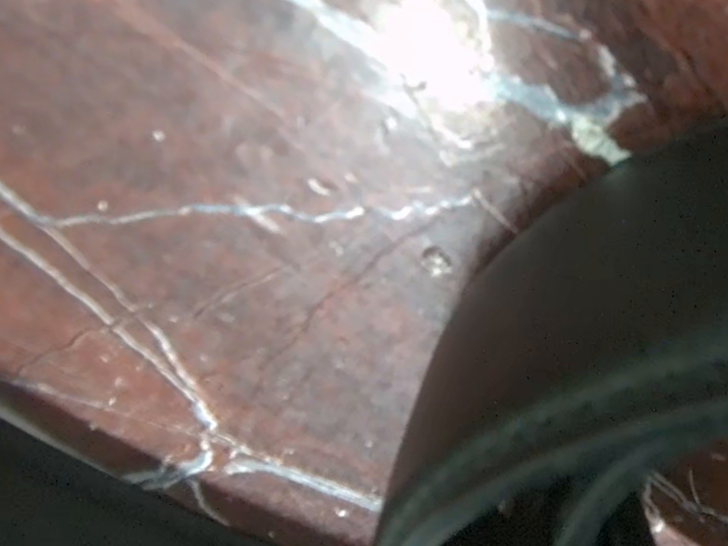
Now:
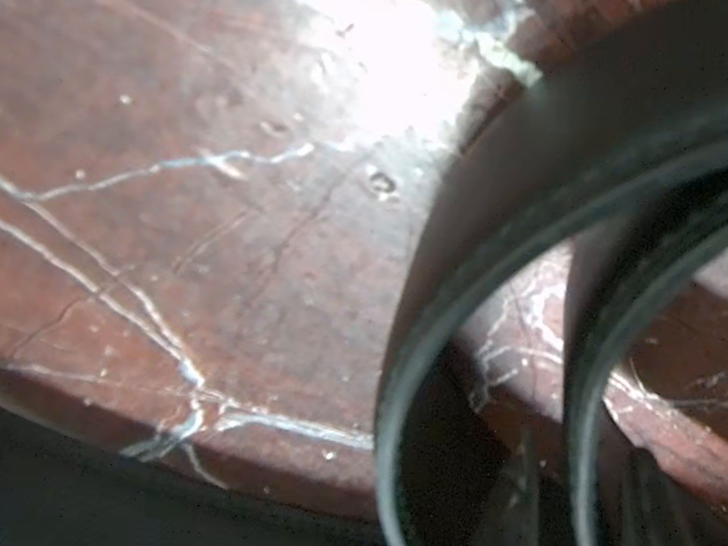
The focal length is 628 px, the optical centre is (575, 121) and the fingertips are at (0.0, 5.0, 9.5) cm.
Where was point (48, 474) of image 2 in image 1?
[43, 499]
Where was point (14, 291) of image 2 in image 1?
[24, 311]
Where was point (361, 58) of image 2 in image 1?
[431, 123]
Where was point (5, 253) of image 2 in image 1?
[16, 274]
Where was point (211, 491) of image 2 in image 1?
[212, 527]
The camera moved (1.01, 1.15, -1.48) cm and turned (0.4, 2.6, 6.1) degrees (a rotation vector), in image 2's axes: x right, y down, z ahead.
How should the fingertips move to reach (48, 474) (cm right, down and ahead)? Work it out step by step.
Match in image 1: (43, 499)
Lens distortion: small
Without the rotation = (43, 499) rotated by (-0.4, -2.6, -6.1) degrees = (36, 579)
Shift in y = 579 - 474 = 105 px
Pixels from centre = 579 - 121 = 458 px
Depth = (focal length × move down - pixels from centre × move ahead) / shift = (628 × 1.15 - 458 × (-1.48)) / 105 = (722.2 - (-677.84)) / 105 = 1400.04 / 105 = 13.3 cm
Right of the camera ≈ -11.2 cm
Down from the camera ≈ 7.0 cm
Offset = (right, down, depth) - fingertips = (-11.2, 7.0, 13.3) - (0.0, 5.0, 9.5) = (-11.2, 2.0, 3.8) cm
If I closed now, would that point be between the fingertips? no
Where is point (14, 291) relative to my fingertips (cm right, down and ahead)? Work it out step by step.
Match in image 1: (24, 311)
Lens distortion: small
Without the rotation = (24, 311) rotated by (-0.4, -2.6, -6.1) degrees = (-5, 385)
Shift in y = 385 - 291 = 94 px
Pixels from centre = 385 - 121 = 264 px
Depth = (focal length × move down - pixels from centre × move ahead) / shift = (628 × 1.15 - 264 × (-1.48)) / 94 = (722.2 - (-390.72)) / 94 = 1112.92 / 94 = 11.8 cm
Right of the camera ≈ -10.6 cm
Down from the camera ≈ 3.0 cm
Offset = (right, down, depth) - fingertips = (-10.6, 3.0, 11.8) - (0.0, 5.0, 9.5) = (-10.6, -2.0, 2.3) cm
If I closed now, would that point be between the fingertips? no
